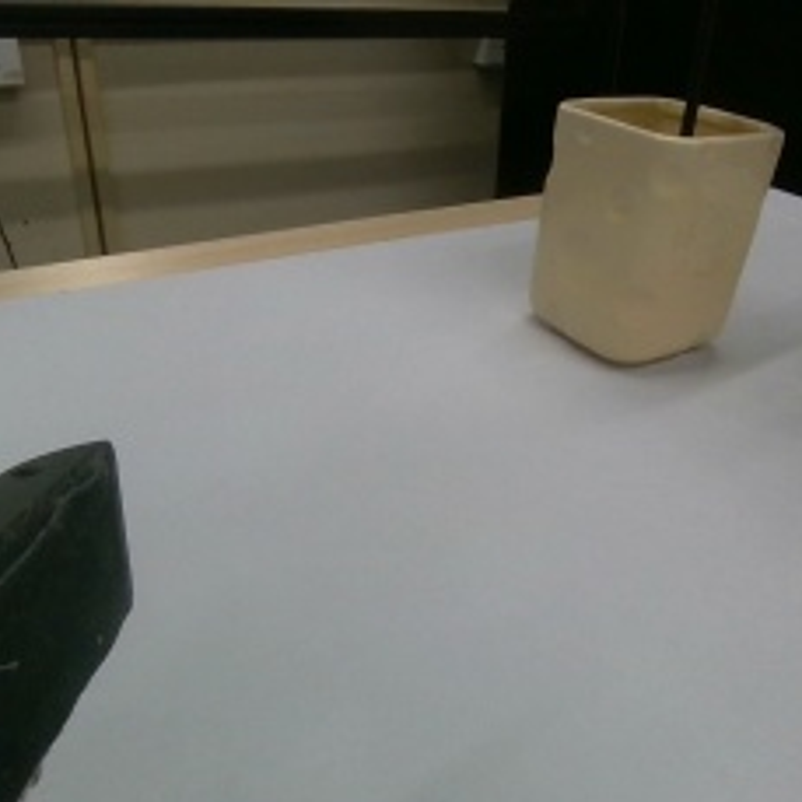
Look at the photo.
* **the cup - width:** 0.096 m
